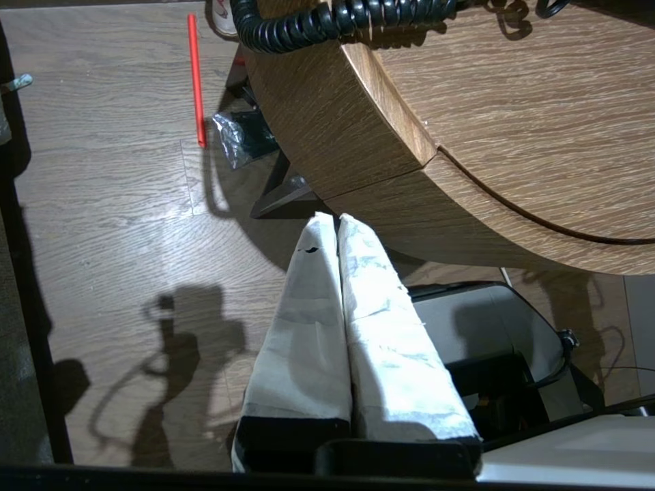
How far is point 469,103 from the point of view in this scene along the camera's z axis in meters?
0.23

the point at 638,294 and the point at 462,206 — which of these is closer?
the point at 462,206

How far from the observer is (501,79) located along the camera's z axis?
241 mm

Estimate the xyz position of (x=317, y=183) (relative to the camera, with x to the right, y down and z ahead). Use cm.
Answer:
(-0.9, -4.7, 33.7)

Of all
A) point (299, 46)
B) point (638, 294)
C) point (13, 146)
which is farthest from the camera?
point (638, 294)

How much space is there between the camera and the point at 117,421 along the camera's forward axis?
2.388 ft

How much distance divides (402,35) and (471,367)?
520mm

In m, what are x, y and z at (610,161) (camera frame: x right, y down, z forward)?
(0.157, -0.046, 0.258)

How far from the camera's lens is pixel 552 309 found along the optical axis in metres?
1.03

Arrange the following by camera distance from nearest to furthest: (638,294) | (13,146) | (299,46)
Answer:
(299,46), (13,146), (638,294)

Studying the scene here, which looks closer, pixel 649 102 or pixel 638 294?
pixel 649 102

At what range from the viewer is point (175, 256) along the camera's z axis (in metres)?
0.76

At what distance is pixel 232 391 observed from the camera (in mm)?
795

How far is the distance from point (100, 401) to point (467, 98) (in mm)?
750

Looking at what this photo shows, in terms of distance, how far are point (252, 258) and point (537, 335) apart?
48.1 centimetres

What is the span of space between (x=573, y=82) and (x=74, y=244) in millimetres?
725

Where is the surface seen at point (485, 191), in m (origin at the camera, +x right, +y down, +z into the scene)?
(0.080, -0.027, 0.233)

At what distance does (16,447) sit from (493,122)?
23.51 inches

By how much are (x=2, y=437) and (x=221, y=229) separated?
1.461 ft

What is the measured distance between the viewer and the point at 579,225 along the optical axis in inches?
9.88

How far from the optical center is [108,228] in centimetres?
72.6

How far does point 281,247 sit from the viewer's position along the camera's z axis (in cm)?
83.0

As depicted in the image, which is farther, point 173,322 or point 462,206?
point 173,322
